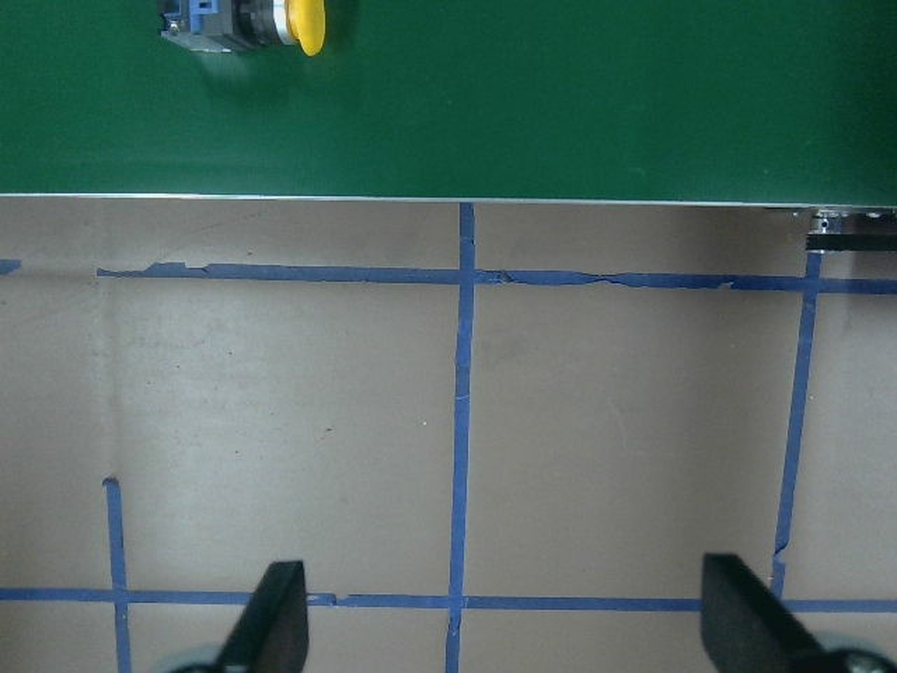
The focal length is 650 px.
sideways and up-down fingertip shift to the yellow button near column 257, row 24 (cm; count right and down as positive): (-11.0, -19.5)
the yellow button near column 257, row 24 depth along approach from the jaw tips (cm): 19.0
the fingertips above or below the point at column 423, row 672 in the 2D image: above
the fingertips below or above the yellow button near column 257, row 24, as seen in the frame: below
